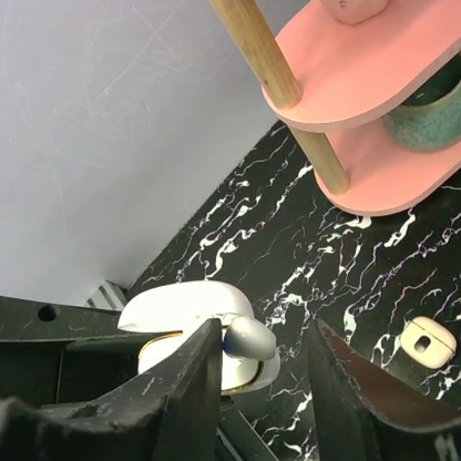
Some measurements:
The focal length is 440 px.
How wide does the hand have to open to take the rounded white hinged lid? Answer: ~0.7 inches
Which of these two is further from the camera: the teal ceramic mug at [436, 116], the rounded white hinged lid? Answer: the teal ceramic mug
